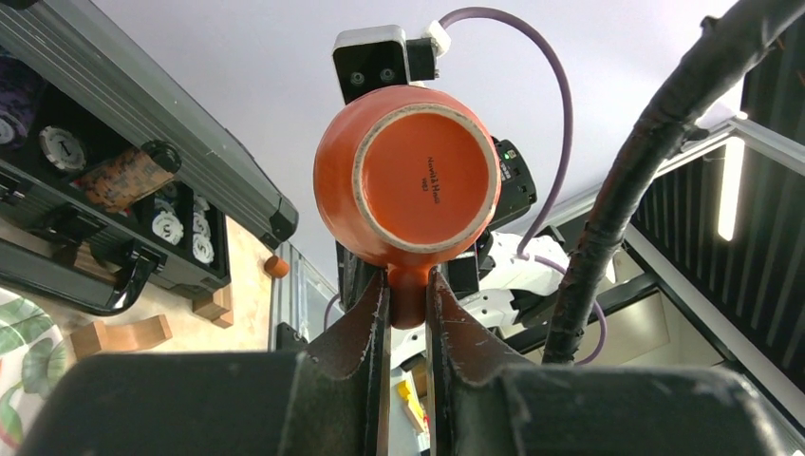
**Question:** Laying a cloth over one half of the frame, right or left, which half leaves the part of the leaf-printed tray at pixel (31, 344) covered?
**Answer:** left

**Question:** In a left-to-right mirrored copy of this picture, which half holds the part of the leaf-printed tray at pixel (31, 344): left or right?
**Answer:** right

